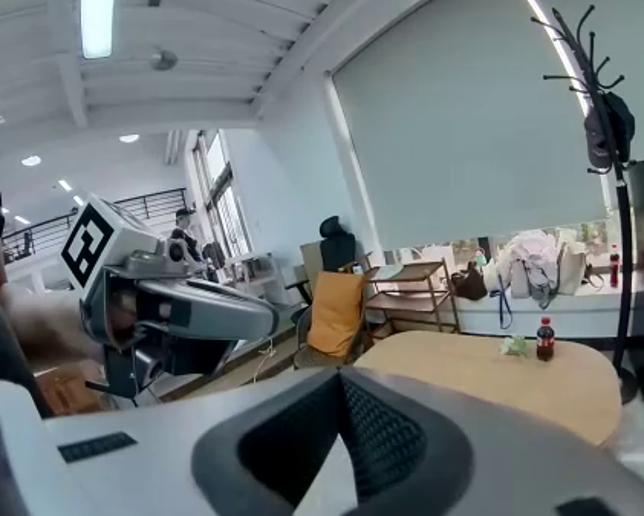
[request] The bottle near column 545, row 340 closer than 130 cm to the lens? (Y/N)
[reply] Y
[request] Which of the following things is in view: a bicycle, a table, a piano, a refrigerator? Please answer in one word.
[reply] Table
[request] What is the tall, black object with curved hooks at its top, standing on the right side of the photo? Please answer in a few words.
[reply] A coat stand
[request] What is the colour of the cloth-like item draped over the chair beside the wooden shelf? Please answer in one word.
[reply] Orange
[request] Pick the farther one: the surface at column 147, row 369 or the surface at column 286, row 233.
[reply] The surface at column 286, row 233
